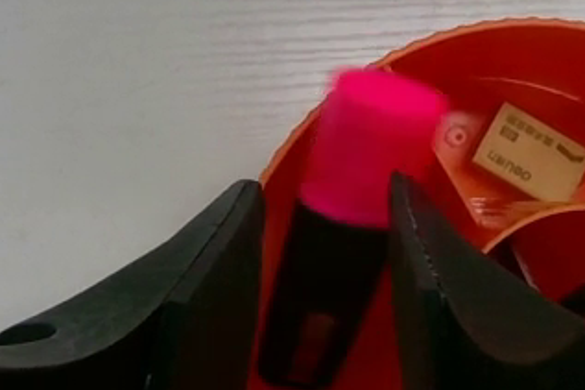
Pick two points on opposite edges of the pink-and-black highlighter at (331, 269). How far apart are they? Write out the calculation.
Real span ~ 7.5 cm
Opposite edges: (293, 387), (396, 76)
Span in pixels = sqrt((396 - 293)**2 + (387 - 76)**2) = 328 px
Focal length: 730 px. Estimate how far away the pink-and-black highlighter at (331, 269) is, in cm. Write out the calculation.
Depth = focal length * real span / span in pixels = 730 * 7.5 / 328 = 16.7 cm
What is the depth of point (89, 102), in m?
0.255
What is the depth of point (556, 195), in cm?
22.4
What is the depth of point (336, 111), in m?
0.158
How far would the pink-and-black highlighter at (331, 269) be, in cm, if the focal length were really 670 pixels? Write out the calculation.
Depth = focal length * real span / span in pixels = 670 * 7.5 / 328 = 15.3 cm
